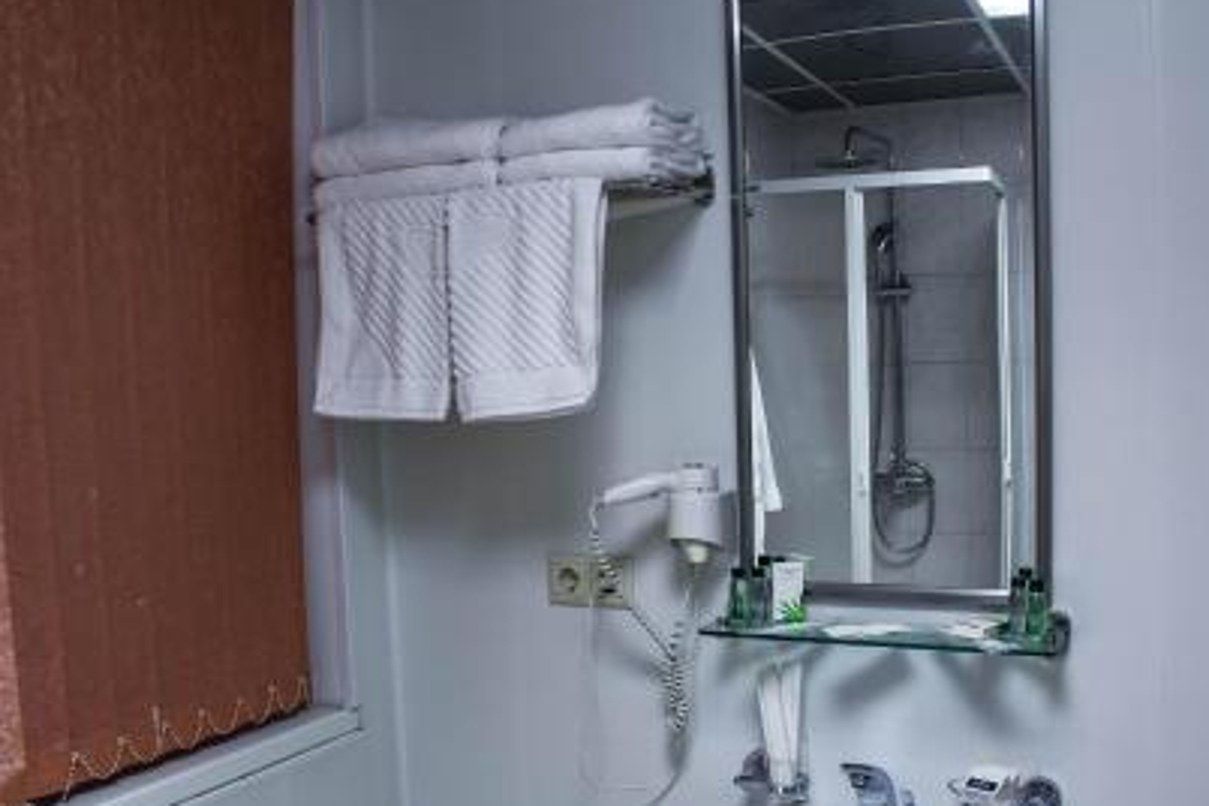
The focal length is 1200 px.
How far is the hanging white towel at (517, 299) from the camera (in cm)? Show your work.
Endpoints: (526, 181), (526, 417)
True size ~ 33.0 cm
Size in the image = 417 - 181 = 236 px
Depth = focal length * true size / size in the image = 1200 * 33.0 / 236 = 167.8 cm
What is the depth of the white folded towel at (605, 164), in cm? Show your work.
Endpoints: (500, 164), (710, 164)
True size ~ 29.0 cm
Size in the image = 710 - 500 = 210 px
Depth = focal length * true size / size in the image = 1200 * 29.0 / 210 = 165.7 cm
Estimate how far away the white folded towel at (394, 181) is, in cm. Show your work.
Endpoints: (313, 194), (497, 172)
True size ~ 27.2 cm
Size in the image = sqrt((497 - 313)**2 + (194 - 172)**2) = 185 px
Depth = focal length * true size / size in the image = 1200 * 27.2 / 185 = 176.4 cm
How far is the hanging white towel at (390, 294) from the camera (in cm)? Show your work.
Endpoints: (383, 197), (382, 420)
True size ~ 33.1 cm
Size in the image = sqrt((383 - 382)**2 + (420 - 197)**2) = 223 px
Depth = focal length * true size / size in the image = 1200 * 33.1 / 223 = 178.1 cm
